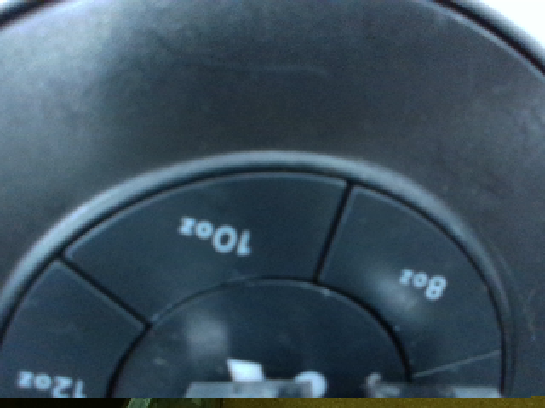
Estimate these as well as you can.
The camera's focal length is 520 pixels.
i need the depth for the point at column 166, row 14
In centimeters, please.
5.1 cm
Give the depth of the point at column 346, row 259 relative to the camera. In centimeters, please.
6.2 cm
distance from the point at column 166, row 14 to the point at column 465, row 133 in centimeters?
3.5 cm
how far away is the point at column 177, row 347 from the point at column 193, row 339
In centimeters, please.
0.2 cm
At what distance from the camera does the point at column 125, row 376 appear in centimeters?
6.3 cm
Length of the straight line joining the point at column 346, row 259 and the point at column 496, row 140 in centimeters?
2.2 cm
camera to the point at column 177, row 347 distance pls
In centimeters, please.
6.3 cm
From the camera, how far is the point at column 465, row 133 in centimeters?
6.0 cm
